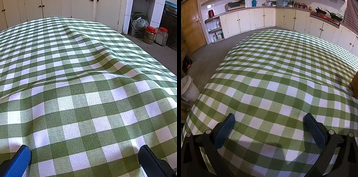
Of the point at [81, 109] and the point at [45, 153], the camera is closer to the point at [45, 153].
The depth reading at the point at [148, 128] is 12.4 cm.
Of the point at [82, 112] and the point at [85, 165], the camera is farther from the point at [82, 112].
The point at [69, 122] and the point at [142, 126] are 7.6 cm apart.
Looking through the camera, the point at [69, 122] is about 12.4 cm away.
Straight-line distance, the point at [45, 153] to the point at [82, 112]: 5.6 cm.
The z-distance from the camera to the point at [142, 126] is 12.6 cm.
